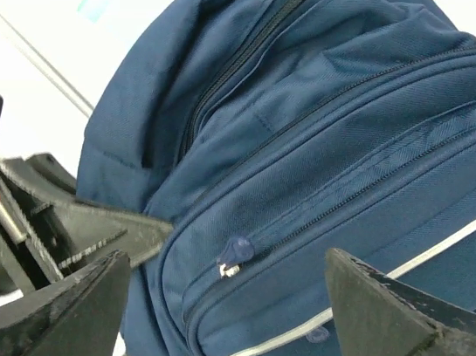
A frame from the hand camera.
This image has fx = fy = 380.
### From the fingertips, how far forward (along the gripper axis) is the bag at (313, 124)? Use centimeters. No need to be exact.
7 cm

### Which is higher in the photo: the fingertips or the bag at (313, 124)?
the bag at (313, 124)

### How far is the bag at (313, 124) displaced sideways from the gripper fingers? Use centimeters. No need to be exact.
right by 4 cm

